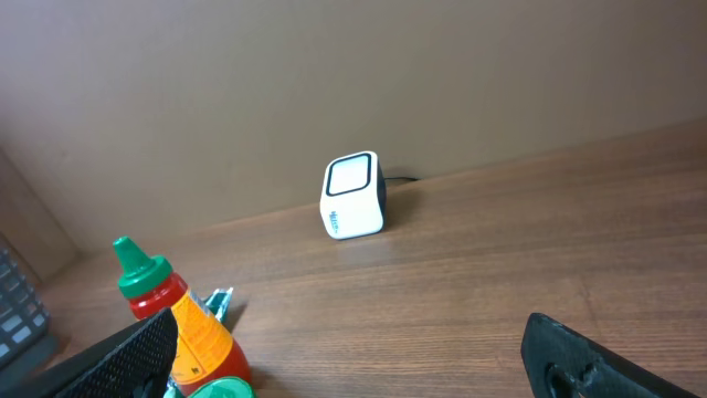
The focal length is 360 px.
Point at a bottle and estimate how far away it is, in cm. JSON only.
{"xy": [210, 359], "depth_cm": 30.9}
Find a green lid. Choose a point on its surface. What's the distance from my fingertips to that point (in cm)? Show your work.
Where the fingertips would meet: pixel (349, 329), depth ≈ 9.5 cm
Green lid: pixel (146, 270), depth ≈ 28.5 cm
Ahead = object depth − fingertip depth = 28.5 − 9.5 = 19.0 cm
Right of the fingertips ≈ -16.3 cm
Down from the fingertips ≈ 2.3 cm
Straight-line distance = √(ahead² + right² + down²) = √(19.0² + (-16.3)² + 2.3²) = 25.1 cm
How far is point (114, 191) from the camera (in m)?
0.83
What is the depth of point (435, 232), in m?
0.47
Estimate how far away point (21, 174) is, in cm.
87.5
